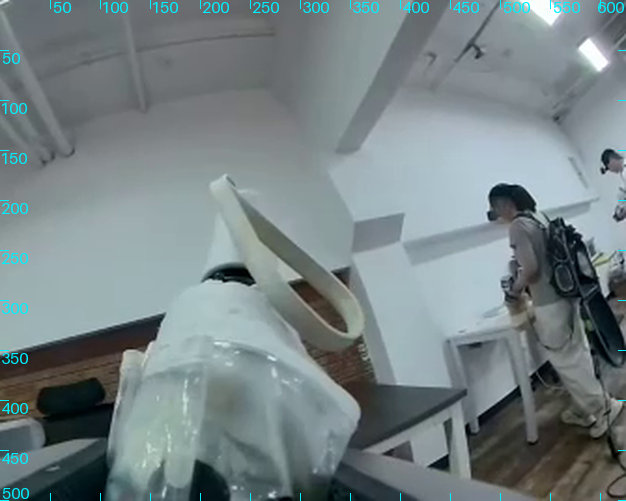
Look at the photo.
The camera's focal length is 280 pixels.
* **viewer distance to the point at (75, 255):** 4 feet
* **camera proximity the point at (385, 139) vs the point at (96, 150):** the point at (96, 150)
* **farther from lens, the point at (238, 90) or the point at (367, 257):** the point at (238, 90)
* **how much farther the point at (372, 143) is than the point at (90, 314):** 4 feet
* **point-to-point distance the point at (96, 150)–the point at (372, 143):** 7 feet
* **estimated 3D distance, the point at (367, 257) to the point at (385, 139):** 4 feet
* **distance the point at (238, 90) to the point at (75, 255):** 6 feet
